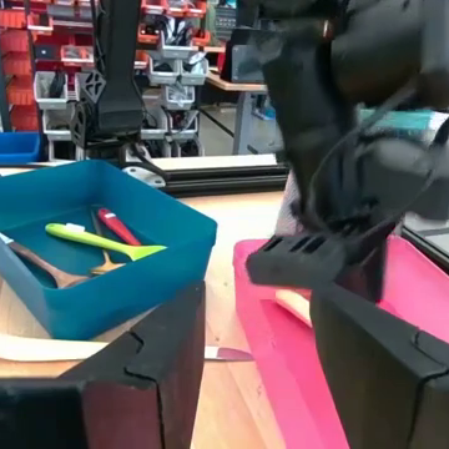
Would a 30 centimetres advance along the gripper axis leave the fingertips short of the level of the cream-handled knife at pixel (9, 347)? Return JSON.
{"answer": false}
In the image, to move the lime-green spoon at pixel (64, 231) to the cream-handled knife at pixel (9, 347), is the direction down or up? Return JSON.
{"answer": "down"}
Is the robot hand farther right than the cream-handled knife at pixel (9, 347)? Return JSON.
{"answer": true}
